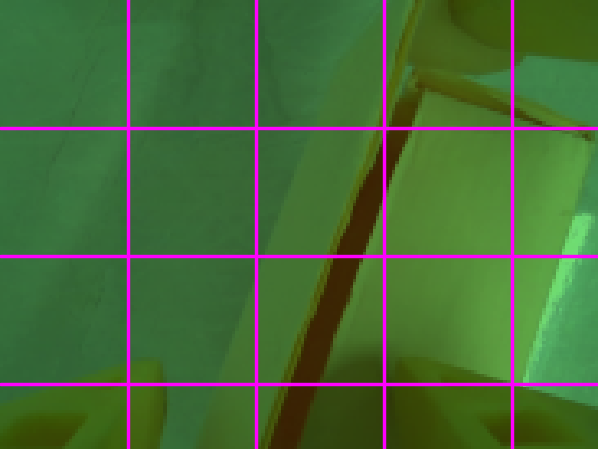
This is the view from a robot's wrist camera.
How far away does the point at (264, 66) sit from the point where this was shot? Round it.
Approx. 21 centimeters
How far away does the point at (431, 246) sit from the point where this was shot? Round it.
Approx. 9 centimeters
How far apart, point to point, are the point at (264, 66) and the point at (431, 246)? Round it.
Approx. 14 centimeters
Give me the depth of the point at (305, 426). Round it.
Approx. 9 centimeters
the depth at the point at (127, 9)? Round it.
Approx. 21 centimeters
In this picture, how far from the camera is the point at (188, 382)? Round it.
Approx. 19 centimeters
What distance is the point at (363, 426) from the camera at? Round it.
Approx. 9 centimeters
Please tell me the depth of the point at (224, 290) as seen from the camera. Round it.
Approx. 20 centimeters
